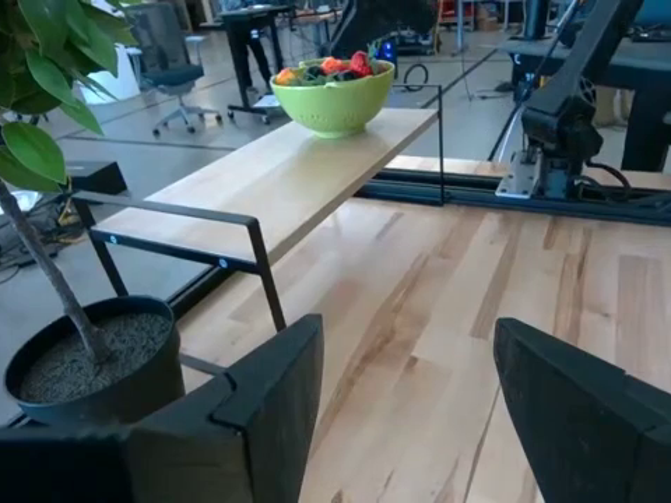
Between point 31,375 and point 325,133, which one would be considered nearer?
point 31,375

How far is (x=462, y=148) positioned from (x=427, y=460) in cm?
288.0

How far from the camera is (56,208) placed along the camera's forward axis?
3091 mm

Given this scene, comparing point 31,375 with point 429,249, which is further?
point 429,249

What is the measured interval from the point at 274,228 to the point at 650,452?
0.335m

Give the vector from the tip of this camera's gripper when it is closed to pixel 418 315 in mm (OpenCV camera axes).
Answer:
(71, 48, 370)

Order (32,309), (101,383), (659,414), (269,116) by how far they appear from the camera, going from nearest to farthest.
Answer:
(659,414) → (101,383) → (32,309) → (269,116)

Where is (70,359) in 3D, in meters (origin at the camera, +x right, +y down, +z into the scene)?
(-0.206, 0.085, 0.366)

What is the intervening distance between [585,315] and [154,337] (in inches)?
15.86

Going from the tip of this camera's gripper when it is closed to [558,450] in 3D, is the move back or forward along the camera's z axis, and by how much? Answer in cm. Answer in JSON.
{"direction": "back", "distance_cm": 3.4}

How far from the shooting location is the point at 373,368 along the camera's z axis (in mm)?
423

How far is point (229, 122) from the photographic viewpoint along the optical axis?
4.419 metres

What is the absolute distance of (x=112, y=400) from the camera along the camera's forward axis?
0.322 metres

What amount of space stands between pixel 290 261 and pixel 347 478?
0.325 m

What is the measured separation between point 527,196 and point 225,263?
465mm

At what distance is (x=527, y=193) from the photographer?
63.4 centimetres

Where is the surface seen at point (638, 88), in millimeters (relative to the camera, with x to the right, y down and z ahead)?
(528, -285, 749)

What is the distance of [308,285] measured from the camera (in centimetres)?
55.7

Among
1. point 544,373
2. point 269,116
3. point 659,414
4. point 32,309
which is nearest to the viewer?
point 659,414

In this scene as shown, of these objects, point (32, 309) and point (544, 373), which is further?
point (32, 309)

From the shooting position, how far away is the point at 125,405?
33.1 cm

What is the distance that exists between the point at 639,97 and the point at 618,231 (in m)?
0.355

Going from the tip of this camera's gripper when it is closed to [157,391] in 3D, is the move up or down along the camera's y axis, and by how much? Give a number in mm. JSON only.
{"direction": "down", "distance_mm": 87}

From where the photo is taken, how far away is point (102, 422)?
330mm

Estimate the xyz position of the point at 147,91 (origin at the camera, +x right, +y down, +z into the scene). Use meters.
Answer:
(-2.019, -1.728, 5.037)

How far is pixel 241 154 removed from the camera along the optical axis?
1.817 ft

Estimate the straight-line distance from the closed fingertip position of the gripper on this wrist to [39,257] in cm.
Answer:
29.1
